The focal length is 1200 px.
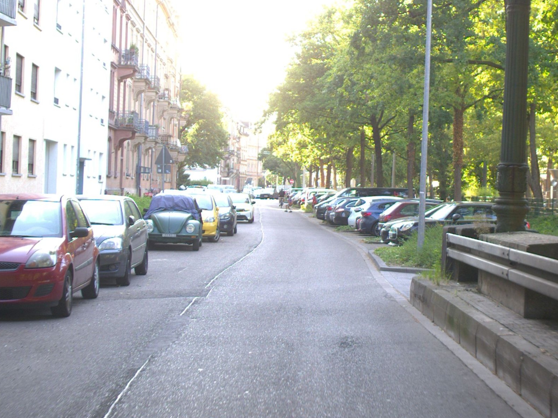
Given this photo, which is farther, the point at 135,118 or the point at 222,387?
the point at 135,118

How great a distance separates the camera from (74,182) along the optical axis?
50997 millimetres

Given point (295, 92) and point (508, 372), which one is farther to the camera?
point (295, 92)

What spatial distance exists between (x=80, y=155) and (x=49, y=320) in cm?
3873

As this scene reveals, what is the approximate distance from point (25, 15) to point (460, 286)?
24.5 meters

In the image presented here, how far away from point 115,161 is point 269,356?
54.2 m

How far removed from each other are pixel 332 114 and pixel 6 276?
180ft

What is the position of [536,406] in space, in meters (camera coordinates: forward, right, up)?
(8.59, 1.84, -1.40)

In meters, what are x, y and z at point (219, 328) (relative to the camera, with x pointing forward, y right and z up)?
(13.59, -0.67, -1.34)

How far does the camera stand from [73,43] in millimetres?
49462

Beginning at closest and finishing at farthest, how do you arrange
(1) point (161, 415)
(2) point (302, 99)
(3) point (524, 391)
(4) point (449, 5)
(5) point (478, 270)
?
1. (1) point (161, 415)
2. (3) point (524, 391)
3. (5) point (478, 270)
4. (4) point (449, 5)
5. (2) point (302, 99)

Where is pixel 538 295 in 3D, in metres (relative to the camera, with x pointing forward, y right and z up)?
(10.50, 2.26, -0.75)

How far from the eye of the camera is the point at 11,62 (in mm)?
36977

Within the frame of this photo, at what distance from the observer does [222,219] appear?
1423 inches

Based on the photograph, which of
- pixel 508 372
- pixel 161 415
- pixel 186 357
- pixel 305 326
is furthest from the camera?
pixel 305 326

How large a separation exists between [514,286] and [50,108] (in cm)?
3518

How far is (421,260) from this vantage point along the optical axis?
25049mm

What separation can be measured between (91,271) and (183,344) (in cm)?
345

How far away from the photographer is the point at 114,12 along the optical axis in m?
62.0

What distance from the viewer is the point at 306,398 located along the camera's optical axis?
9.01 metres

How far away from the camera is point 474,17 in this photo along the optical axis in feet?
90.8

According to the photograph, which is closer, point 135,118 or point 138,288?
point 138,288

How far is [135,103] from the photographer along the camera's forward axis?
74.8 metres
